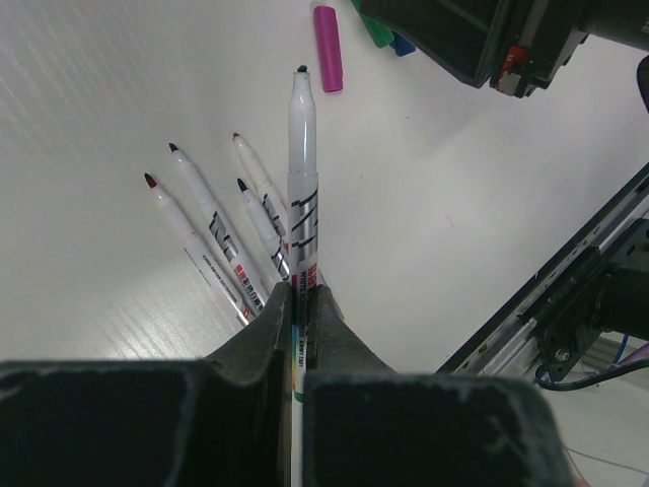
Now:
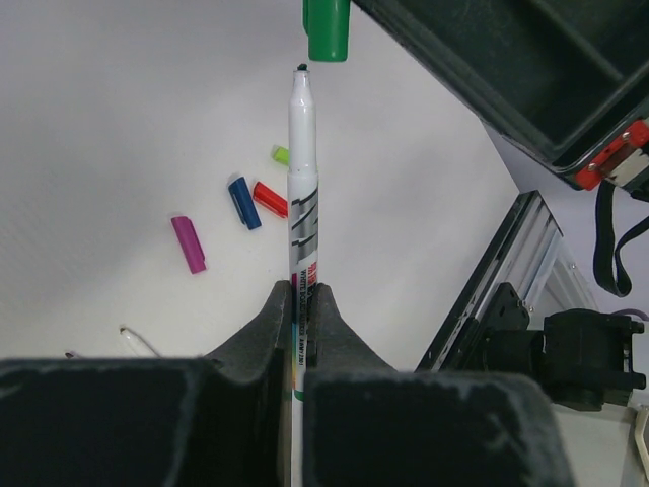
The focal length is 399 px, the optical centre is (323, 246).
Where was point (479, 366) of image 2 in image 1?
[590, 302]
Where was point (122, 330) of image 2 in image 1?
[234, 135]
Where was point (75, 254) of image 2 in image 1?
[195, 17]
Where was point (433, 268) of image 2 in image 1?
[575, 177]
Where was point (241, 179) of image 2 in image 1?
out of view
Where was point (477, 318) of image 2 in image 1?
[600, 249]
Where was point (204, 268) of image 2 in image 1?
[341, 87]
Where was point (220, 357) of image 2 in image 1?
on the gripper
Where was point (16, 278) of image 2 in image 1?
[123, 27]
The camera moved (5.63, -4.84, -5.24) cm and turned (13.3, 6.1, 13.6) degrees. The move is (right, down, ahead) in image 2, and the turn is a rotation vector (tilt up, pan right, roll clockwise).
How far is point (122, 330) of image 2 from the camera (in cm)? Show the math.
Same point in image 1: (234, 135)
Lens distortion: small
Without the rotation = (234, 135) rotated by (-13.3, -6.1, -13.6) degrees = (179, 256)
Shift in y = 256 − 330 = -74 px
Pixels from centre = 256 − 246 = 10 px
Depth = (focal length × move down − pixels from centre × move ahead) / shift = (399 × (-4.84) − 10 × (-5.24)) / (-74) = (-1931.16 − (-52.4)) / (-74) = -1878.76 / (-74) = 25.4 cm
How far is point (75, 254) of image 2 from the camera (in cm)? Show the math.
Same point in image 1: (195, 17)
Lens distortion: small
Without the rotation = (195, 17) rotated by (-13.3, -6.1, -13.6) degrees = (122, 158)
Shift in y = 158 − 254 = -96 px
Pixels from centre = 158 − 246 = -88 px
Depth = (focal length × move down − pixels from centre × move ahead) / shift = (399 × (-4.84) − (-88) × (-5.24)) / (-96) = (-1931.16 − 461.12) / (-96) = -2392.28 / (-96) = 24.9 cm
